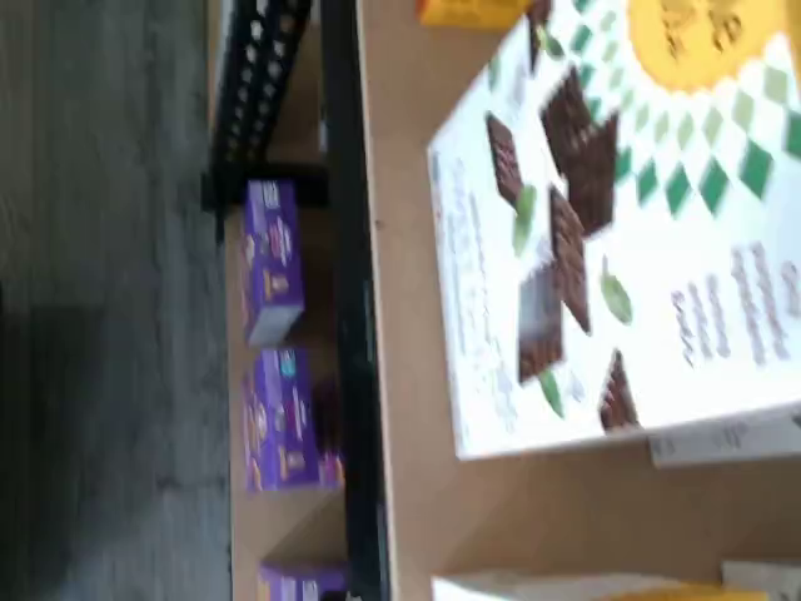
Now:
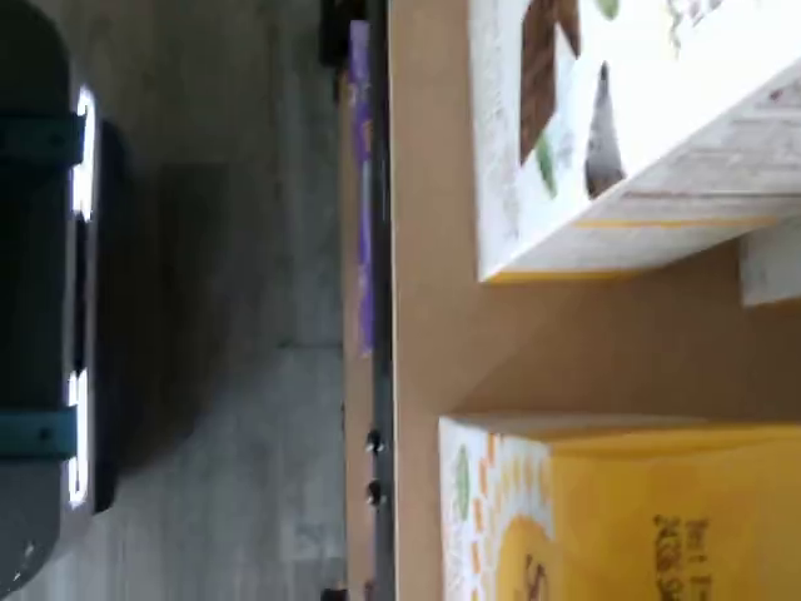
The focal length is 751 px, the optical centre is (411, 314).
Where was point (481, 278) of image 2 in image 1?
[460, 453]
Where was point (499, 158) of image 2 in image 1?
[490, 371]
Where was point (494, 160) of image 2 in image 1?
[483, 371]
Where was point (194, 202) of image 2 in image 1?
[70, 341]
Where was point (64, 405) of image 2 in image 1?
out of view
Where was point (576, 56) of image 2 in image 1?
[586, 333]
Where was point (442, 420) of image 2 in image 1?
[437, 582]
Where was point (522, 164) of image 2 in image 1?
[521, 384]
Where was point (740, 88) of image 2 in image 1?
[739, 404]
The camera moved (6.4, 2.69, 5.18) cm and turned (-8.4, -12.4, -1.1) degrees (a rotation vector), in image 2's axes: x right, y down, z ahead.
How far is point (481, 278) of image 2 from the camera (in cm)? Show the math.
In image 1: (460, 453)
Lens distortion: small
Without the rotation = (460, 453) rotated by (8.4, 12.4, 1.1) degrees = (625, 347)
Parallax in x = 625 - 481 = 144 px
Pixels from centre = 625 - 411 = 214 px
Depth = (focal length · move right - pixels from centre · move ahead) / parallax = (751 · 6.4 - 214 · 5.18) / 144 = (4806.4 - 1108.52) / 144 = 3697.88 / 144 = 25.7 cm
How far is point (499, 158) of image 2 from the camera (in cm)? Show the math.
In image 1: (490, 371)
Lens distortion: small
Without the rotation = (490, 371) rotated by (8.4, 12.4, 1.1) degrees = (661, 264)
Parallax in x = 661 - 499 = 162 px
Pixels from centre = 661 - 411 = 250 px
Depth = (focal length · move right - pixels from centre · move ahead) / parallax = (751 · 6.4 - 250 · 5.18) / 162 = (4806.4 - 1295) / 162 = 3511.4 / 162 = 21.7 cm
